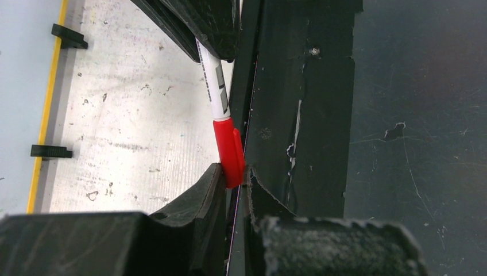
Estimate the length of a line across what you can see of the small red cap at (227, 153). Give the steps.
True span ≈ 1.3 cm
Edges: (219, 155), (242, 150)
Span in pixels = √((242 − 219)² + (155 − 150)²) = 24 px
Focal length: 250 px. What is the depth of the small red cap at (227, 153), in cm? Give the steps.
Depth = focal length × true span / span in pixels = 250 × 1.3 / 24 = 13.5 cm
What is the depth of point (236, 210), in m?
0.080
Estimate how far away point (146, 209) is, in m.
0.297
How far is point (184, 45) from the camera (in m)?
0.125
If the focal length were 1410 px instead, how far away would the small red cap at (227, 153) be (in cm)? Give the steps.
Depth = focal length × true span / span in pixels = 1410 × 1.3 / 24 = 76.4 cm
